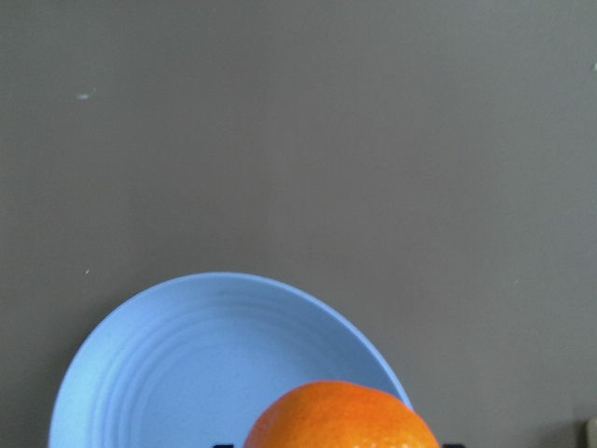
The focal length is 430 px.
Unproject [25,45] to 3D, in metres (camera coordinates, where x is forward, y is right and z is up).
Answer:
(0.330, -0.211, 0.136)

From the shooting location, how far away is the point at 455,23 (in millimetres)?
269

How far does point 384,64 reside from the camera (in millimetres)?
276

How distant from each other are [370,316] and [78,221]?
0.706 ft

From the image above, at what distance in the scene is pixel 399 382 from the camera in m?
0.261

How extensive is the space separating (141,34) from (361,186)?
7.64 inches

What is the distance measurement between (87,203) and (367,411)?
0.252 m

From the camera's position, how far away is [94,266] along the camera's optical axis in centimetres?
30.5

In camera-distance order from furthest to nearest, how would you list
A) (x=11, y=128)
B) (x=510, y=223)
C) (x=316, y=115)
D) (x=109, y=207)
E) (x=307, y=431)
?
(x=11, y=128) → (x=109, y=207) → (x=316, y=115) → (x=510, y=223) → (x=307, y=431)

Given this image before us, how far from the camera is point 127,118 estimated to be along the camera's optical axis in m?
0.308

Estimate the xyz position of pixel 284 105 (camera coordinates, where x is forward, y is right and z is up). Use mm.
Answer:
(286, -10, 77)

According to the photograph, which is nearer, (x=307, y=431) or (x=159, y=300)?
(x=307, y=431)

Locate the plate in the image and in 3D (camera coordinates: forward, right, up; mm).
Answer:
(205, 355), at (281, -61, -86)

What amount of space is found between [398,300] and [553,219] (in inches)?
3.98

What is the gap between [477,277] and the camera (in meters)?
0.257

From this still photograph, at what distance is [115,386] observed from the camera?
28.2 cm

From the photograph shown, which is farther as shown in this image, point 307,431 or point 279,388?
point 279,388

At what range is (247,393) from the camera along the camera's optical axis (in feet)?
0.903
